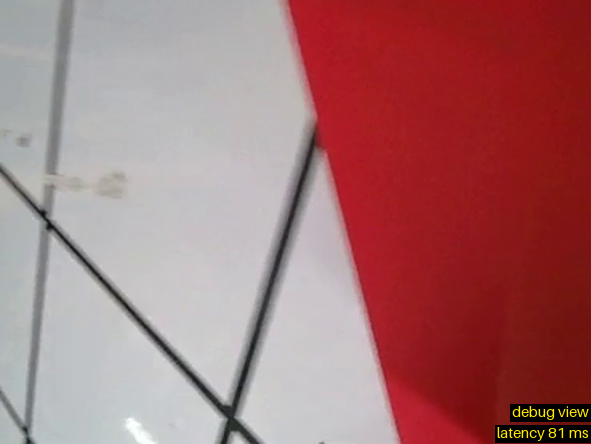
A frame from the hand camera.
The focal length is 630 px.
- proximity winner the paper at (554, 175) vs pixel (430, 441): The paper at (554, 175).
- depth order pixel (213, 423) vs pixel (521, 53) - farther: Pixel (213, 423).
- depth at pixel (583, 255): 8.7 cm.
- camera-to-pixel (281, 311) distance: 13.3 cm.
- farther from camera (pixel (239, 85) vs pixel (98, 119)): Pixel (98, 119).
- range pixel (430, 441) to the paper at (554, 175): 5.1 cm.
